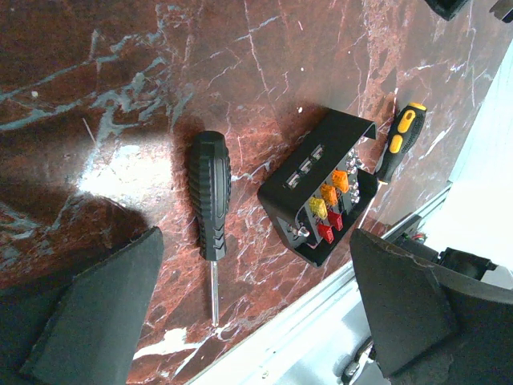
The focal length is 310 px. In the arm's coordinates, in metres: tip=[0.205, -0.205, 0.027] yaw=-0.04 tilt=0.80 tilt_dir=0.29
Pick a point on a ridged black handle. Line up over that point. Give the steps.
Ridged black handle: at (209, 162)
Where the gripper would land: (221, 214)
Offset right in the picture ≈ -0.002 m
Offset up in the picture ≈ 0.030 m
Picture right, in the arm's axes = (cos(yaw), sin(yaw)) = (cos(-0.04), sin(-0.04)) = (0.999, -0.040)
Picture up, in the arm's axes = (-sin(yaw), cos(yaw)) = (0.040, 0.999)
Move = offset right * picture right + offset up * picture up = -0.002 * (0.999, -0.040) + 0.030 * (0.040, 0.999) = (-0.001, 0.030) m
New position = tip + move = (0.205, -0.205) + (-0.001, 0.030) = (0.204, -0.175) m
Length of the move = sqrt((-0.001)^2 + 0.030^2) = 0.030 m
Lined up already (within 0.02 m)? 0.030 >= 0.02, so no
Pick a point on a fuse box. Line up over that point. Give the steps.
Fuse box: at (332, 192)
Where the gripper would land: (221, 214)
Offset right in the picture ≈ 0.076 m
Offset up in the picture ≈ -0.017 m, ignoring height (the point only appears above the landing spot because of the viewpoint)
Picture right, in the arm's axes = (cos(yaw), sin(yaw)) = (cos(-0.04), sin(-0.04)) = (0.999, -0.040)
Picture up, in the arm's axes = (-sin(yaw), cos(yaw)) = (0.040, 0.999)
Move = offset right * picture right + offset up * picture up = 0.076 * (0.999, -0.040) + (-0.017) * (0.040, 0.999) = (0.075, -0.020) m
New position = tip + move = (0.205, -0.205) + (0.075, -0.020) = (0.280, -0.225) m
Length of the move = sqrt(0.075^2 + (-0.020)^2) = 0.078 m
Lined up already (within 0.02 m)? 0.078 >= 0.02, so no
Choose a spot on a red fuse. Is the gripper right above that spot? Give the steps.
Red fuse: at (325, 230)
Where the gripper would land: (221, 214)
Offset right in the picture ≈ 0.078 m
Offset up in the picture ≈ -0.053 m
Picture right, in the arm's axes = (cos(yaw), sin(yaw)) = (cos(-0.04), sin(-0.04)) = (0.999, -0.040)
Picture up, in the arm's axes = (-sin(yaw), cos(yaw)) = (0.040, 0.999)
Move = offset right * picture right + offset up * picture up = 0.078 * (0.999, -0.040) + (-0.053) * (0.040, 0.999) = (0.076, -0.056) m
New position = tip + move = (0.205, -0.205) + (0.076, -0.056) = (0.281, -0.261) m
Length of the move = sqrt(0.076^2 + (-0.056)^2) = 0.094 m
Lined up (within 0.02 m)? 0.094 >= 0.02, so no
